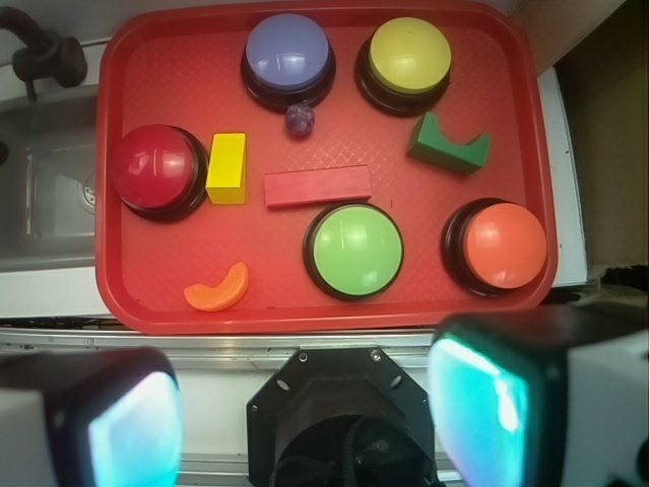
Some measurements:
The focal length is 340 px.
(1) From this vantage point, how far off is point (615,183)?
Solution: About 28.0 cm.
(2) Depth to point (248,376), please.
Solution: About 30.4 cm.
(3) Range to point (449,241)?
Solution: About 29.2 cm.
(4) Tell me how far into the scene point (193,111) sits, measured from the camera.
Solution: About 31.0 cm.
